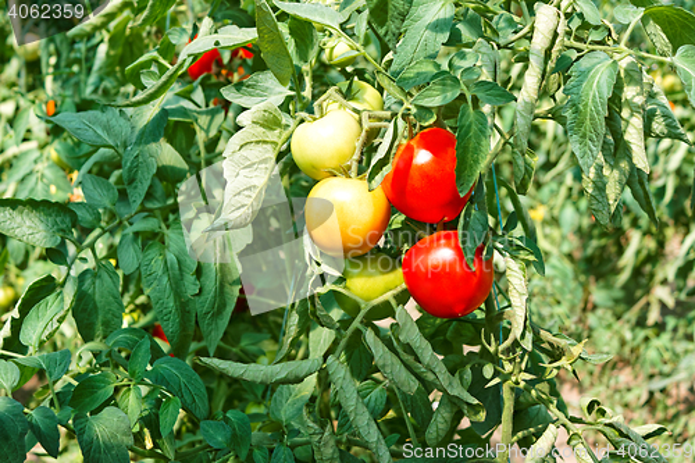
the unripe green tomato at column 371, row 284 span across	6 cm
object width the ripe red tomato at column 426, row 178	7 cm
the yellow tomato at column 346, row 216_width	6 cm
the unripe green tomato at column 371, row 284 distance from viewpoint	61 cm
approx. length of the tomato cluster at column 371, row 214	18 cm
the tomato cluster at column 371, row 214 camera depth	57 cm
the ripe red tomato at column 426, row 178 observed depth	55 cm
